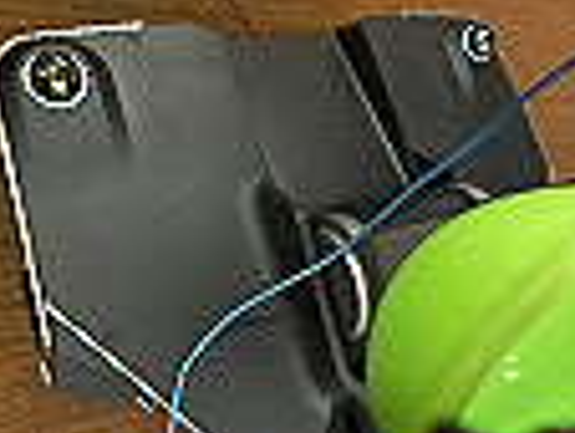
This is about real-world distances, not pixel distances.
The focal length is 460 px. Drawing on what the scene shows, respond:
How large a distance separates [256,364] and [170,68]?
306 mm

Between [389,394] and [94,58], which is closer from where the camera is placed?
[389,394]

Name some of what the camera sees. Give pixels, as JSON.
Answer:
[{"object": "green bowl", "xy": [552, 318]}]

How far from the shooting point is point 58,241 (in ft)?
1.300

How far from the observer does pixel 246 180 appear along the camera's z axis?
46.8 centimetres

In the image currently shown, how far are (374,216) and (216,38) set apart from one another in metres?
0.261

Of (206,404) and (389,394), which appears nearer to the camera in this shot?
(389,394)

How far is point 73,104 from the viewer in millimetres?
423

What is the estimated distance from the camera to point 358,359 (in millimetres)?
417

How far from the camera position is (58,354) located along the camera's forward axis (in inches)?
15.43

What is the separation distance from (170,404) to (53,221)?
184 millimetres

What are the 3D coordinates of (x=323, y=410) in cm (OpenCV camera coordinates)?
(3.3, 17.8, 42.3)

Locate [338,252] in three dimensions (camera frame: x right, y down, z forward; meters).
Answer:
(0.042, 0.029, 0.377)

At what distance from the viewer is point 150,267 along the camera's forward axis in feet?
1.353

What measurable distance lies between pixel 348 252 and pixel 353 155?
0.211m

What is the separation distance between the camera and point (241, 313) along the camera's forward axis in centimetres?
42.3

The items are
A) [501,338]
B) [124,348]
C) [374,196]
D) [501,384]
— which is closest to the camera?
[501,338]

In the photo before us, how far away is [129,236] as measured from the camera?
41.6cm
